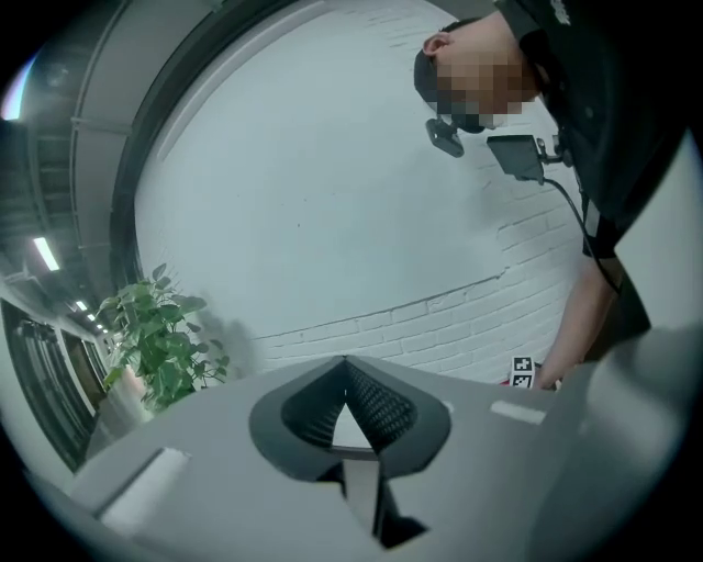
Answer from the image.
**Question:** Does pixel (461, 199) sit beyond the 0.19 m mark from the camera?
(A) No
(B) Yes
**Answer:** B

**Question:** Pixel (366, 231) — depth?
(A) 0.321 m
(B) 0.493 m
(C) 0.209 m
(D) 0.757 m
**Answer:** B

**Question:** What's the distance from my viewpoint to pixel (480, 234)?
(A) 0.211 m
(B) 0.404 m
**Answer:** B

